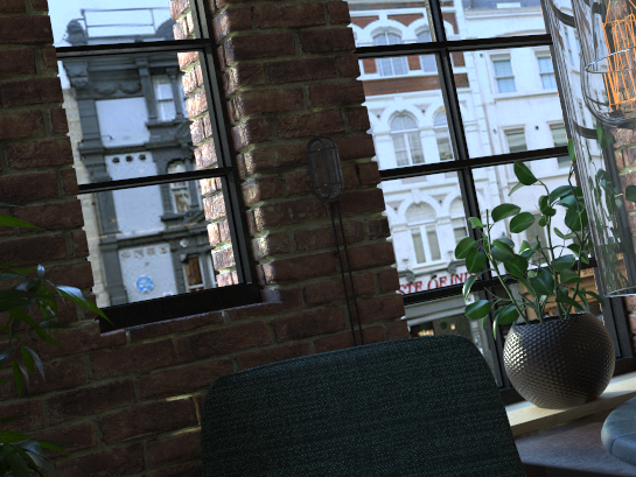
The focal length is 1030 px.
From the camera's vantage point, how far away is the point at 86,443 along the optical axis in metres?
2.07

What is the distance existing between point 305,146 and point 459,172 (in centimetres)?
69

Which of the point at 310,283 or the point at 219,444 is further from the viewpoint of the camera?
the point at 310,283

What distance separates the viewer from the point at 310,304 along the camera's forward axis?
2.33 m

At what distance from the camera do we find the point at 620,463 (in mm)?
2044

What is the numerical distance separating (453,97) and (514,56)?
280mm

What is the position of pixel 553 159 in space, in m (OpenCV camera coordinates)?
(0.70, -0.24, 3.06)

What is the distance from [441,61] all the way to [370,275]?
82cm

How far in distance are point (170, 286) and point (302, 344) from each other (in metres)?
0.33

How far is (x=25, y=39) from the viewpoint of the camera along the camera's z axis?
2.11 m

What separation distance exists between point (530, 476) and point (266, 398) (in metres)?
0.59

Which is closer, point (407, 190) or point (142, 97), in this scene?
point (142, 97)

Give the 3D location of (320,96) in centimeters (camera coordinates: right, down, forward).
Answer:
(0, -33, 240)

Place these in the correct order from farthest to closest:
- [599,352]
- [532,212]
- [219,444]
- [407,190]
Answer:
[532,212] → [407,190] → [599,352] → [219,444]

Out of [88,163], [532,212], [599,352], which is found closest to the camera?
[88,163]

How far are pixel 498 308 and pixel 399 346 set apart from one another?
866mm

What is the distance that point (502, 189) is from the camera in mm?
2970

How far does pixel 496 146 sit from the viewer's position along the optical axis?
9.77 ft

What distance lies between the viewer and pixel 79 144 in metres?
2.28

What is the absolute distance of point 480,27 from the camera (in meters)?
3.00

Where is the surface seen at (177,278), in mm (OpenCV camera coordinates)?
(-321, 91, 2350)

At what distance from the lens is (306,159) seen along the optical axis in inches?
93.2

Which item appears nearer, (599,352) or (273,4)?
(273,4)
